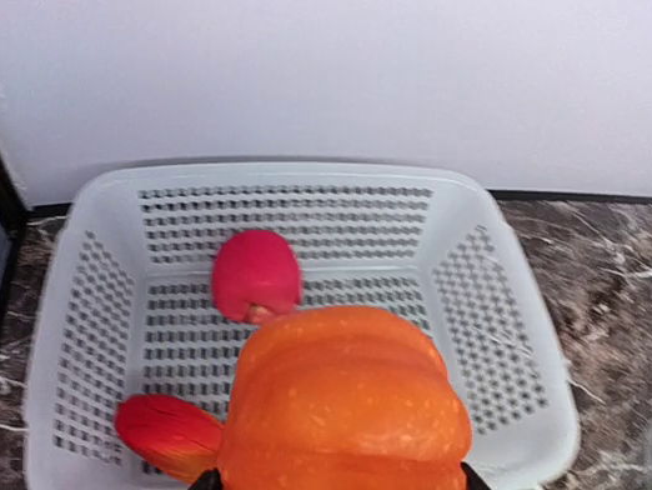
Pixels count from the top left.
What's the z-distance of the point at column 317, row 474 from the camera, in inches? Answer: 2.6in
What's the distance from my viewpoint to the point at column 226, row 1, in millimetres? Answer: 306mm
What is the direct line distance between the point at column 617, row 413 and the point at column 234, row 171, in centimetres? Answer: 44.9cm
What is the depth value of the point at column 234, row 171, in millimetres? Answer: 332mm
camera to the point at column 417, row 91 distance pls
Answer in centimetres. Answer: 41.2cm
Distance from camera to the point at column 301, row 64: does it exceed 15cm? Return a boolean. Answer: True
